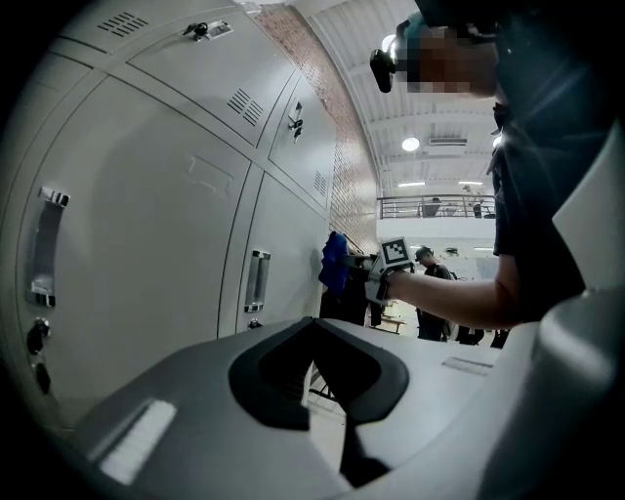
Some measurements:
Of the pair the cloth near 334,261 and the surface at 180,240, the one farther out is the cloth near 334,261.
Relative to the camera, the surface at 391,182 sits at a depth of 513 centimetres.
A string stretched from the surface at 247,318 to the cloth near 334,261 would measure 26 centimetres.
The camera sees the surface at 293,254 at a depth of 33 centimetres.
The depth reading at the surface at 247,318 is 22 centimetres.
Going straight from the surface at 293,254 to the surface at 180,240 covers 22 centimetres.
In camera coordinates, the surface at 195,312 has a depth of 15 centimetres.
